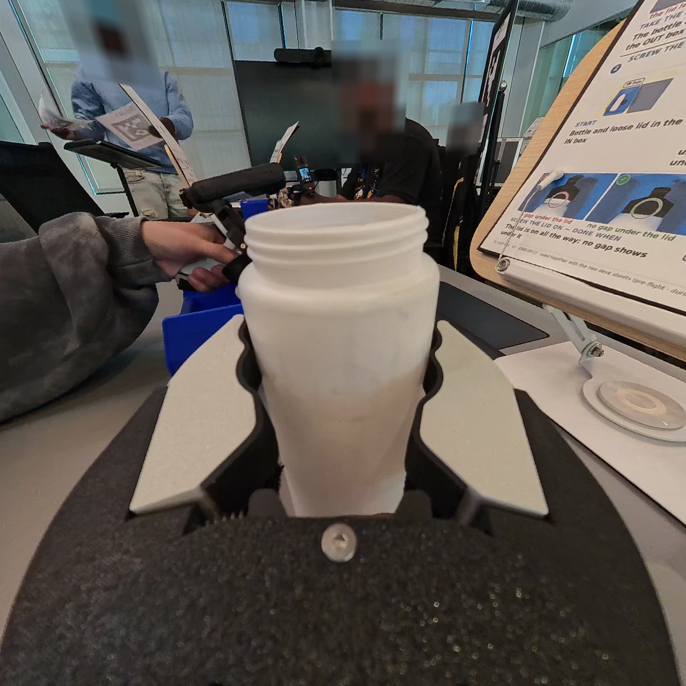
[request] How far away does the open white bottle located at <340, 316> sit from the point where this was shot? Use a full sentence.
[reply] The open white bottle located at <340, 316> has a depth from the camera of 77 mm.
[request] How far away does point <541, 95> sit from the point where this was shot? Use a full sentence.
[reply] Point <541, 95> has a depth from the camera of 4710 mm.
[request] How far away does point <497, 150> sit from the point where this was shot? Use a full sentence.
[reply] Point <497, 150> has a depth from the camera of 2083 mm.
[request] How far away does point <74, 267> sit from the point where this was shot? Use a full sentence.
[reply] Point <74, 267> has a depth from the camera of 295 mm.
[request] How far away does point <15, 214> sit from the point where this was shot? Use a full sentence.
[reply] Point <15, 214> has a depth from the camera of 3434 mm.
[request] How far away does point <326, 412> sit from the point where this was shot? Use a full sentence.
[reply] Point <326, 412> has a depth from the camera of 98 mm.
